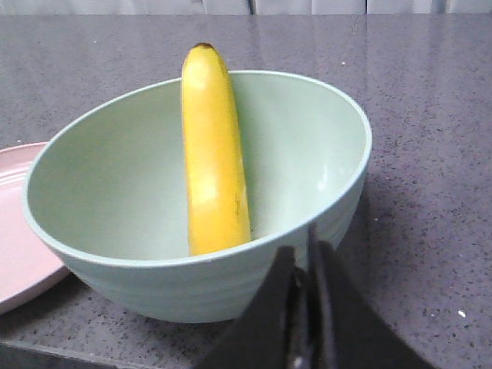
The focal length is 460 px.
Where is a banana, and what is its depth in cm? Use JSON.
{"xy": [217, 190], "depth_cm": 29.7}
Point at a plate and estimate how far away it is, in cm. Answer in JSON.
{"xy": [32, 269], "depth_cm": 32.4}
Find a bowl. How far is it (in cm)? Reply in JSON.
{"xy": [105, 201], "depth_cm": 31.2}
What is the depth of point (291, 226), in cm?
20.4
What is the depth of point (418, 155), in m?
0.411
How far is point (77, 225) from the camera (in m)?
0.278
